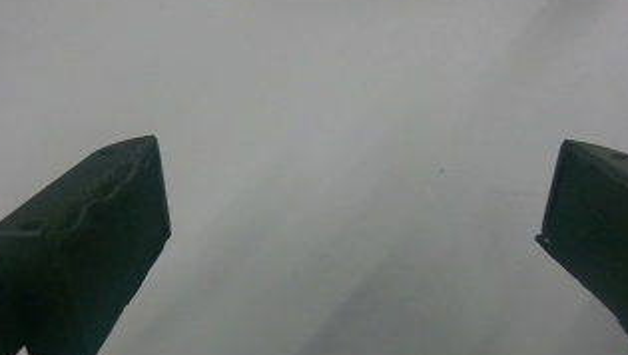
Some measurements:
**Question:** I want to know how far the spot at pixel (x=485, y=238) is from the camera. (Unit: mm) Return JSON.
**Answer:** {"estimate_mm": 133}

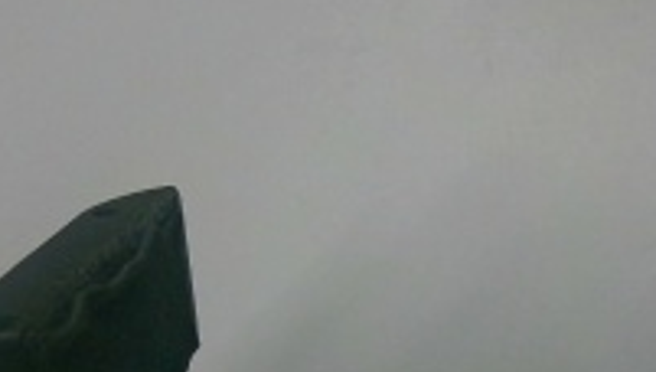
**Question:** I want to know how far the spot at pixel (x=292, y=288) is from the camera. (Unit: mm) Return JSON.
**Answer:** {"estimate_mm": 172}

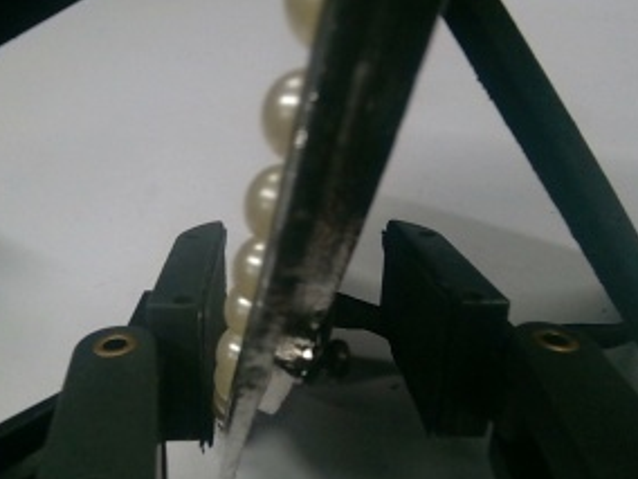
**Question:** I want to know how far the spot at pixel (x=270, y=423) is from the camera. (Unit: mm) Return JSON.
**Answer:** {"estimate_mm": 140}

